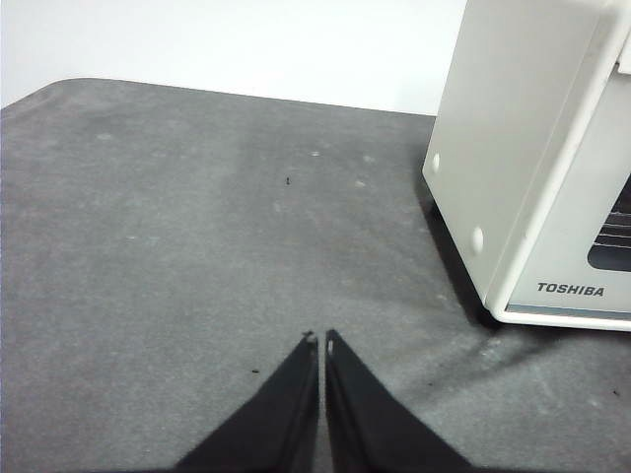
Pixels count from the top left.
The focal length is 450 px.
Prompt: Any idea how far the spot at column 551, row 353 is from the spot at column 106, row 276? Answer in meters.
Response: ~0.302 m.

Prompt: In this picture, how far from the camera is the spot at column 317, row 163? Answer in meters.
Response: ~0.509 m.

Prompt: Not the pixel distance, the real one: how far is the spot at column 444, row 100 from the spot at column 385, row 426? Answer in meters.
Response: ~0.367 m.

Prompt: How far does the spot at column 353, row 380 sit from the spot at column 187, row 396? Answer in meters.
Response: ~0.176 m.

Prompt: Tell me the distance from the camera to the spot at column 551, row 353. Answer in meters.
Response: ~0.294 m.

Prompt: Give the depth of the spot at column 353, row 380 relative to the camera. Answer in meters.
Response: ~0.090 m.

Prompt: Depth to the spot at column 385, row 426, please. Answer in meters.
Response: ~0.075 m.

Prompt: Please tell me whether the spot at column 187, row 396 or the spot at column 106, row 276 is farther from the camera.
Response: The spot at column 106, row 276.

